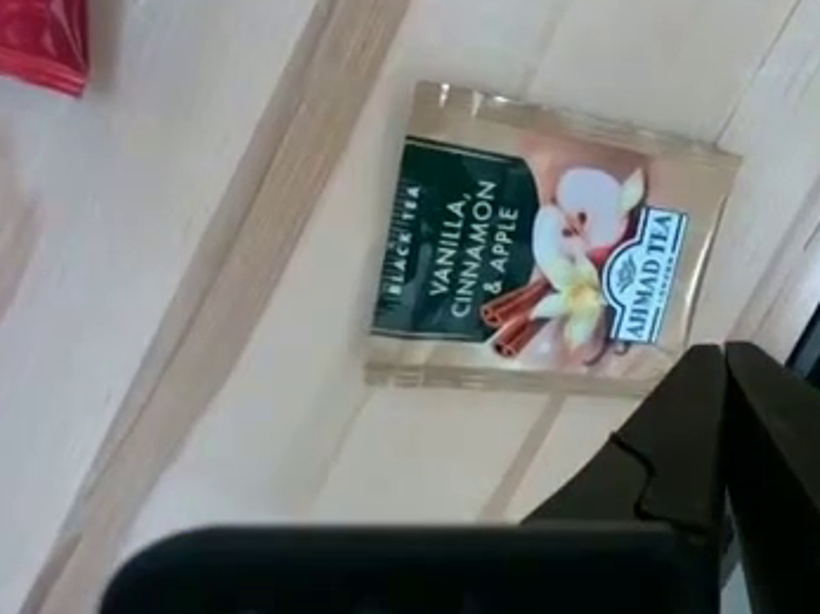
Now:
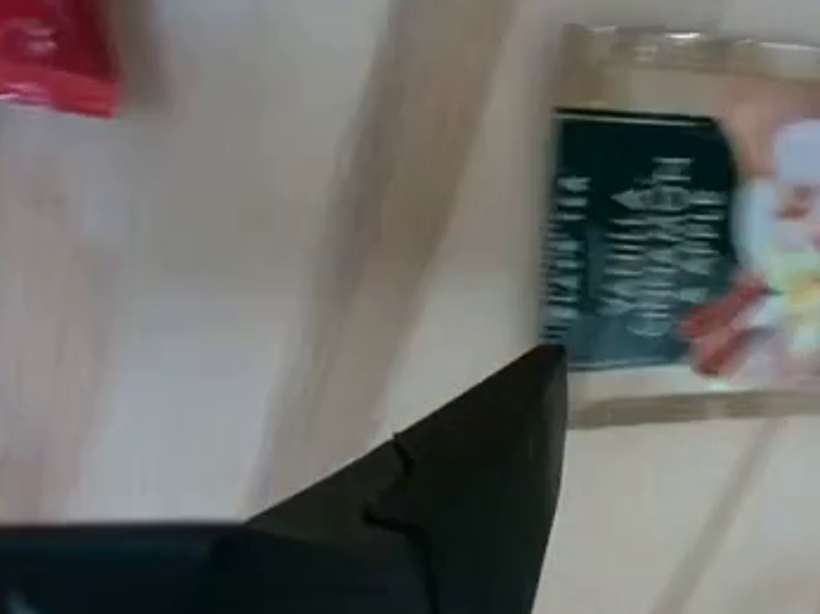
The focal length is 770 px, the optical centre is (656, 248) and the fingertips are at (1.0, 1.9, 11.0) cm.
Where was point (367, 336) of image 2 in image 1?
[236, 291]
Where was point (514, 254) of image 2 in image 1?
[363, 242]
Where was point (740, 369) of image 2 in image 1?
[527, 350]
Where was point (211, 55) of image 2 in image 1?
[164, 62]
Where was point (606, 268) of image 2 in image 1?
[433, 258]
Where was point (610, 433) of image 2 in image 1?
[427, 393]
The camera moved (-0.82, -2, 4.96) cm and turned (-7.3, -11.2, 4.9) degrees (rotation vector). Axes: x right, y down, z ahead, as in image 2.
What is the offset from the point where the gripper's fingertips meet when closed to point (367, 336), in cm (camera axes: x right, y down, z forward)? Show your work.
In image 1: (236, 291)
Lens distortion: small
Without the rotation = (236, 291) rotated by (7.3, 11.2, -4.9) degrees = (416, 220)
Shift in y = 220 - 336 = -116 px
Pixels from centre = 220 - 248 = -28 px
Depth = (focal length * move down - pixels from centre * move ahead) / shift = (770 * (-2) - (-28) * 4.96) / (-116) = (-1540 - (-138.88)) / (-116) = -1401.12 / (-116) = 12.1 cm
Right of the camera = (x - centre x) * depth / focal length = (367 - 656) * 12.1 / 770 = -4.5 cm
Down from the camera = (y - centre y) * depth / focal length = (336 - 248) * 12.1 / 770 = 1.4 cm
From the fingertips = (right, down, depth) - fingertips = (-4.5, 1.4, 12.1) - (1.0, 1.9, 11.0) = (-5.5, -0.5, 1.1) cm
Between the fingers? no
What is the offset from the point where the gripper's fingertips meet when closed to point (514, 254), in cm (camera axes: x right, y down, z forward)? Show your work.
In image 1: (363, 242)
Lens distortion: small
Without the rotation = (363, 242) rotated by (7.3, 11.2, -4.9) degrees = (520, 164)
Shift in y = 164 - 254 = -90 px
Pixels from centre = 164 - 248 = -84 px
Depth = (focal length * move down - pixels from centre * move ahead) / shift = (770 * (-2) - (-84) * 4.96) / (-90) = (-1540 - (-416.64)) / (-90) = -1123.36 / (-90) = 12.5 cm
Right of the camera = (x - centre x) * depth / focal length = (514 - 656) * 12.5 / 770 = -2.3 cm
Down from the camera = (y - centre y) * depth / focal length = (254 - 248) * 12.5 / 770 = 0.1 cm
From the fingertips = (right, down, depth) - fingertips = (-2.3, 0.1, 12.5) - (1.0, 1.9, 11.0) = (-3.3, -1.8, 1.5) cm
Between the fingers? no
